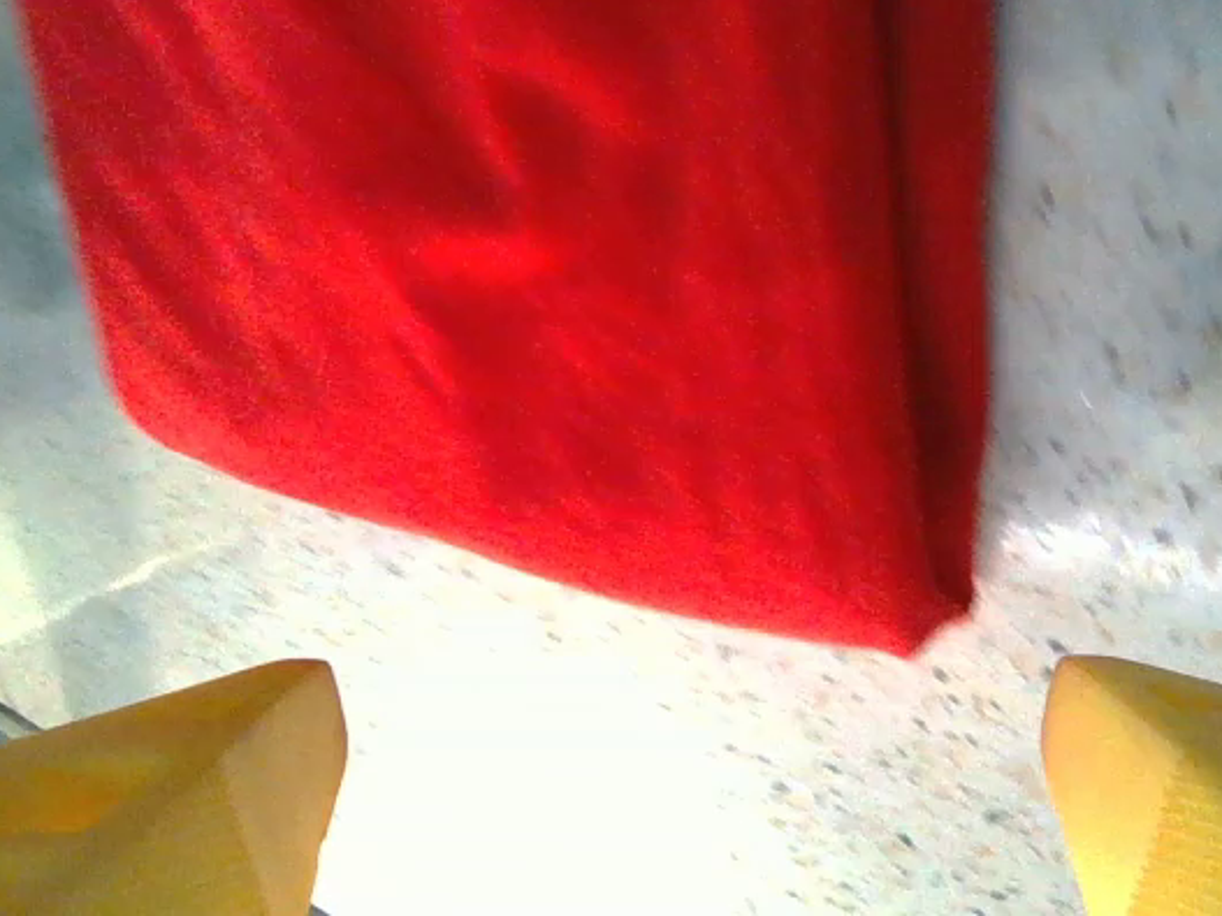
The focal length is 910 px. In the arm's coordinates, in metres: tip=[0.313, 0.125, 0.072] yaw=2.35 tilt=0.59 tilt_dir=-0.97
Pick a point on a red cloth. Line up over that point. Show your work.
Red cloth: at (522, 156)
Spot straight below the gripper: (859, 525)
Offset right in the image ≈ -0.055 m
Offset up in the image ≈ 0.048 m
Image right, in the arm's axes = (cos(yaw), sin(yaw)) = (cos(2.35), sin(2.35)) = (-0.703, 0.711)
Image up, in the arm's axes = (-sin(yaw), cos(yaw)) = (-0.711, -0.703)
Move = offset right × image right + offset up × image up = -0.055 × (-0.703, 0.711) + 0.048 × (-0.711, -0.703) = (0.005, -0.073) m
Goal = tip + move = (0.313, 0.125) + (0.005, -0.073) = (0.318, 0.052) m
Distance to move = √(0.005² + (-0.073)²) = 0.073 m
Lined up before the move (within 0.02 m)? 0.073 ≥ 0.02, so no
